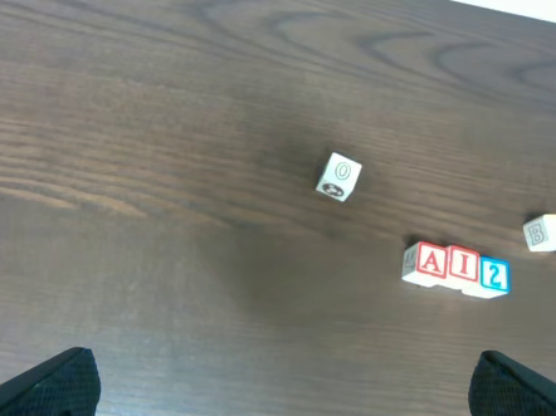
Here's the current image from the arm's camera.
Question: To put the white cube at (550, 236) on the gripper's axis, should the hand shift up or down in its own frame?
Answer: Down.

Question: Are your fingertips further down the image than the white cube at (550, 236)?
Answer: Yes.

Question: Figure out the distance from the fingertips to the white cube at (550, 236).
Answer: Roughly 40.0 centimetres.

